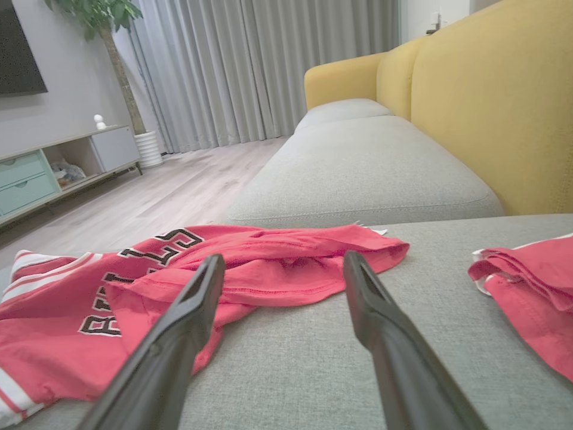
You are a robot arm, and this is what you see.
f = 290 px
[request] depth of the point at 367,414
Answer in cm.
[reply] Roughly 16.4 cm
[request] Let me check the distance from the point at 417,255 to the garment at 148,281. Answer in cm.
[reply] Roughly 26.7 cm
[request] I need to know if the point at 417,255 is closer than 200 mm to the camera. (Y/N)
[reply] N
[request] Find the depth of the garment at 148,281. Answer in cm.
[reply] Roughly 26.2 cm
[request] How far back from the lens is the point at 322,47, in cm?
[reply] Roughly 318.9 cm
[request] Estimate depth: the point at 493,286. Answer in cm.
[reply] Roughly 21.6 cm
